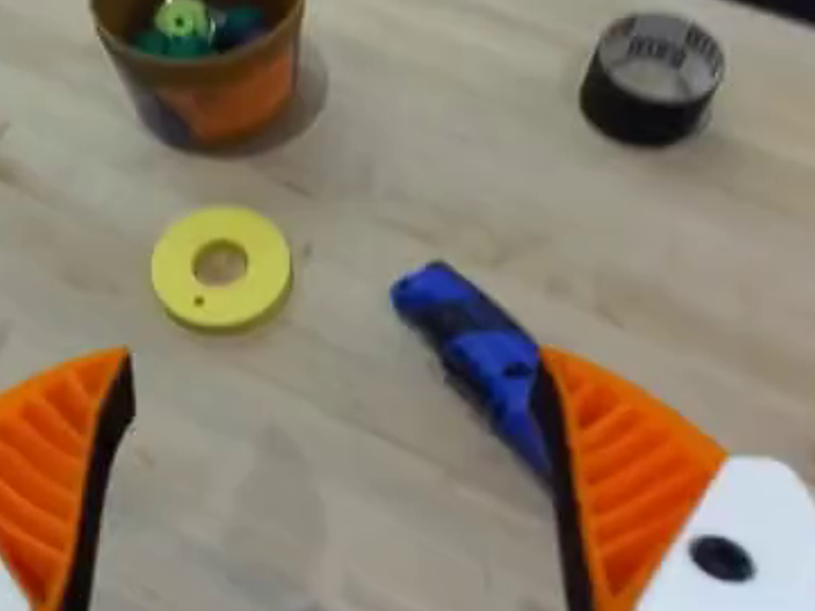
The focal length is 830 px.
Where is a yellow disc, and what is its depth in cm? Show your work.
Pixel: (232, 304)
Edge pixels: (152, 268), (290, 268)
Size in pixels = 290 - 152 = 138 px
True size ≈ 8.8 cm
Depth = focal length * true size / size in pixels = 830 * 8.8 / 138 = 52.9 cm
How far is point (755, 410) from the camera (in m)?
0.490
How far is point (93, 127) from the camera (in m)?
0.601
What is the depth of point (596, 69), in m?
0.564
